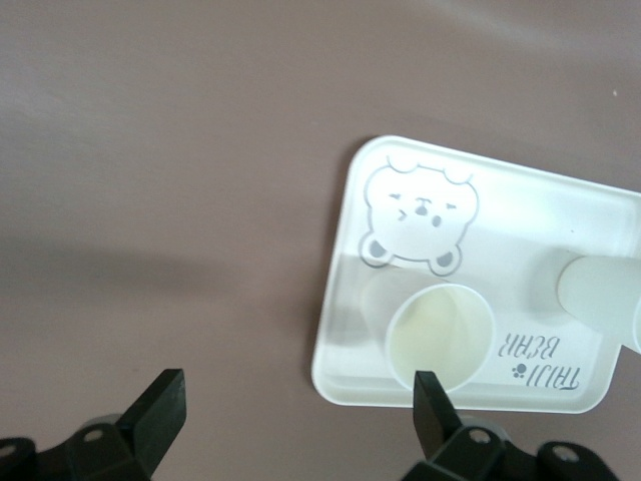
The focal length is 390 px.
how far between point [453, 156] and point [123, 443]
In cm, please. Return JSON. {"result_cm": 28.7}
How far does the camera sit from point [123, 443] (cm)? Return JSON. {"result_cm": 10.5}
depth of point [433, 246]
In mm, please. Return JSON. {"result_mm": 322}
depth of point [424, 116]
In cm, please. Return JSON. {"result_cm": 30.3}
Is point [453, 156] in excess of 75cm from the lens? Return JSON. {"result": false}
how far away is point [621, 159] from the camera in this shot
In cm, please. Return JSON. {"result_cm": 35.2}
